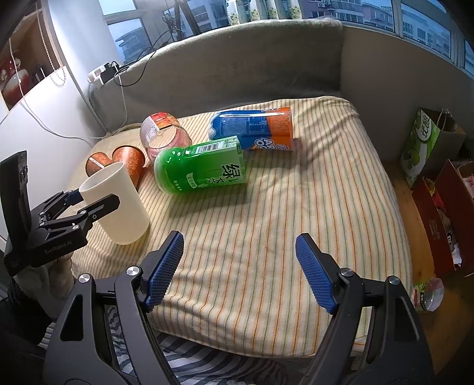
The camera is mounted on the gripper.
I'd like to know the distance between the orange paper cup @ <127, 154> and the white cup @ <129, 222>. 15.2 cm
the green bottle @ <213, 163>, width 5.6 cm
